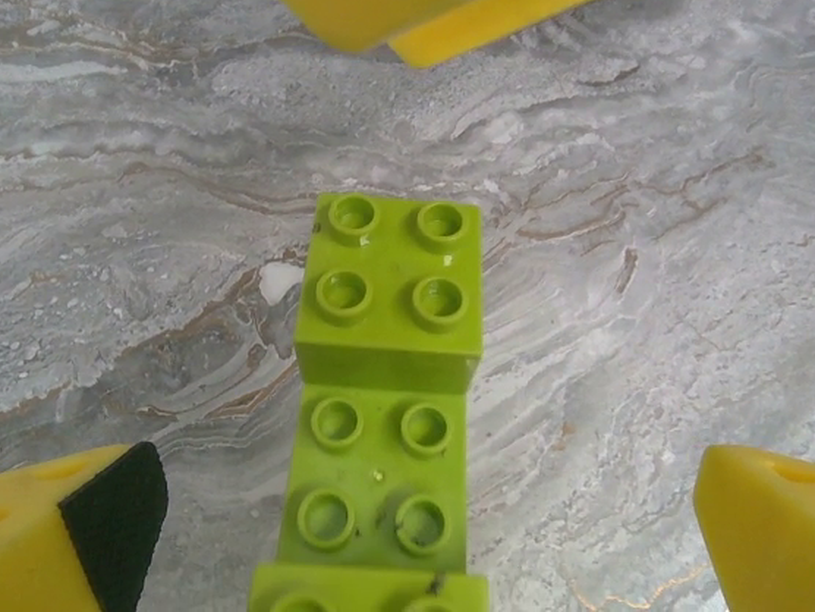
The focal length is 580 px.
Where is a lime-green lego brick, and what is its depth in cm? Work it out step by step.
Pixel: (285, 586)
Edge pixels: (252, 587), (487, 587)
Size in the image = 487 − 252 = 235 px
Actual size ≈ 3.3 cm
Depth = focal length × actual size / size in the image = 580 × 3.3 / 235 = 8.1 cm
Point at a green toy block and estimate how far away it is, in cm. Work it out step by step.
Pixel: (389, 319)
Edge pixels: (384, 388), (401, 199)
Size in the image = √((401 − 384)² + (388 − 199)²) = 190 px
Actual size ≈ 3.6 cm
Depth = focal length × actual size / size in the image = 580 × 3.6 / 190 = 11.0 cm
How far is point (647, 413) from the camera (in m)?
0.220
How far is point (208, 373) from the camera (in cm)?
21.8
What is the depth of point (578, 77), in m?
0.308
